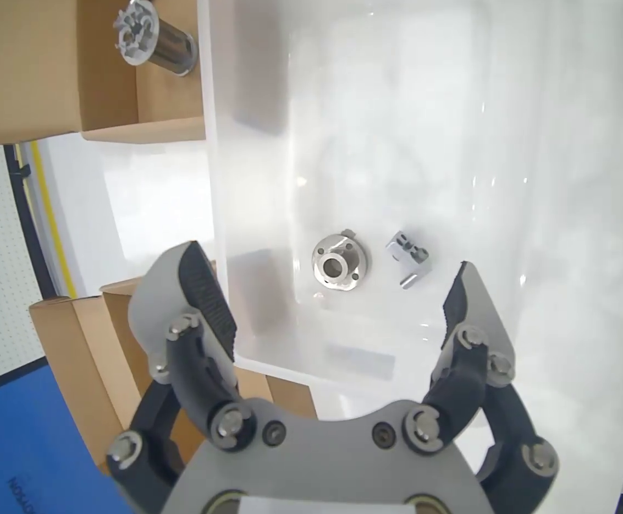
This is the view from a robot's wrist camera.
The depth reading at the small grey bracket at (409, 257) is 22.9 cm.
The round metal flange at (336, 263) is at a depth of 25.7 cm.
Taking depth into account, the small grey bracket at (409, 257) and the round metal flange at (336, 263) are 6.8 cm apart.
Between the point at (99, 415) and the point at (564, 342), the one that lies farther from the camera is the point at (99, 415).
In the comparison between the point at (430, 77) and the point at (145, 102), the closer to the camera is the point at (430, 77).
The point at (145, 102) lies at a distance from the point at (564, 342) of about 48.0 cm.
